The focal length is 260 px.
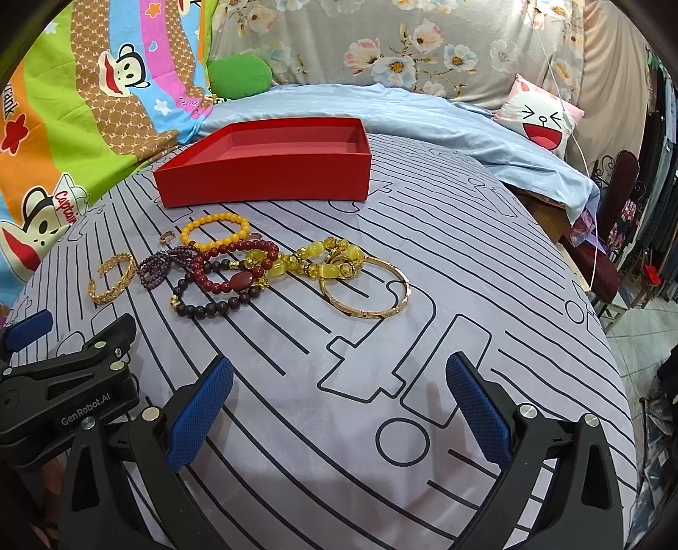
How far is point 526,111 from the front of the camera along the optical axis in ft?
2.384

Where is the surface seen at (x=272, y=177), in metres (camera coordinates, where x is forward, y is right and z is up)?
(0.233, -0.065, 0.104)

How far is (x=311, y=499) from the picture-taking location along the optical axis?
0.280 ft

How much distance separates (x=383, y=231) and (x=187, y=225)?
0.193m

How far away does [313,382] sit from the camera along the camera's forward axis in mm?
127

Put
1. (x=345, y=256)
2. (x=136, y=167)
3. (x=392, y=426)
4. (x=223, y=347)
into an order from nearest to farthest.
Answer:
(x=392, y=426) → (x=223, y=347) → (x=345, y=256) → (x=136, y=167)

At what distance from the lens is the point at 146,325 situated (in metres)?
0.143

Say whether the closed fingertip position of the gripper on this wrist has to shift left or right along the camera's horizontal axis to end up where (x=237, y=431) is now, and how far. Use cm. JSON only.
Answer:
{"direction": "left", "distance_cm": 5.1}

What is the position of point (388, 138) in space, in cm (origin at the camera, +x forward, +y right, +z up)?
(46.3, 9.6, 29.4)

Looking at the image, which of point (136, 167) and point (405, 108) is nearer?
point (136, 167)

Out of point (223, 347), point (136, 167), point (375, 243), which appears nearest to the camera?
point (223, 347)

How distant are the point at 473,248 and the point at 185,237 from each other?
26.0cm

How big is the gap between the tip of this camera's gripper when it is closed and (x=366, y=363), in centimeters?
1.5

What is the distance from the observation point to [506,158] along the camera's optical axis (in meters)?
0.501

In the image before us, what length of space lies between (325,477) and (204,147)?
1.368ft

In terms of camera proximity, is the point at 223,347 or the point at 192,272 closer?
the point at 223,347

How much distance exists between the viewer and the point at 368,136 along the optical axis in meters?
0.463

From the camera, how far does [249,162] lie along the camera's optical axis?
219mm

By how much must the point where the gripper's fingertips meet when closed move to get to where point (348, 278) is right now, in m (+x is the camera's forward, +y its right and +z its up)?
(0.051, 0.004, 0.041)

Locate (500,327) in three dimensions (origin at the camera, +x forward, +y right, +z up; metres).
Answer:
(0.152, 0.108, -0.028)

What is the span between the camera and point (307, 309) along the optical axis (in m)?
0.162

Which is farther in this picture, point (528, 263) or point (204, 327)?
point (528, 263)

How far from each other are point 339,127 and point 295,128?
76 mm

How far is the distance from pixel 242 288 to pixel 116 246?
196 millimetres

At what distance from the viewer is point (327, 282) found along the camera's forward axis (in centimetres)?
17.9

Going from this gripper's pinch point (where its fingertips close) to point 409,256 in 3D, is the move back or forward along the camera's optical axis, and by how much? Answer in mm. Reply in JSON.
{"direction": "forward", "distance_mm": 71}

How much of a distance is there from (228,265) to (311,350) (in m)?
0.095
